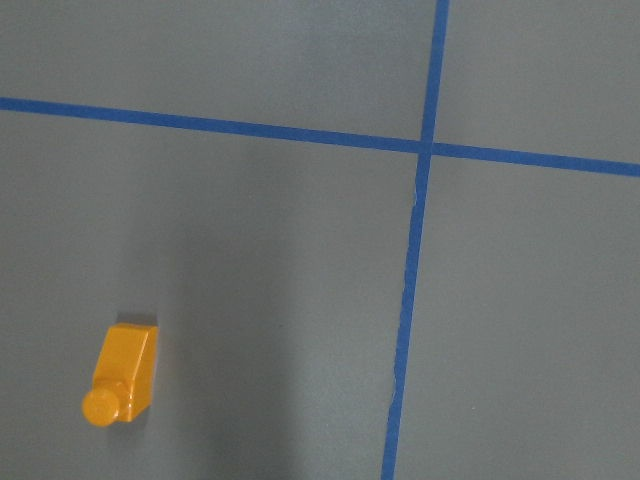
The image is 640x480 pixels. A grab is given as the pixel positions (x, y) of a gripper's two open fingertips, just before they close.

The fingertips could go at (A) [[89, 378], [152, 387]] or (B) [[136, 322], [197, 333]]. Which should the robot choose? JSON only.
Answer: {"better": "A", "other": "finger_hits_object"}

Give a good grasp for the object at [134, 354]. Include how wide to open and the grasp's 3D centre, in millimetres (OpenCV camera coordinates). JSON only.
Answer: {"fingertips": [[86, 366], [156, 374]], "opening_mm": 53, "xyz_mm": [-150, 99, 348]}

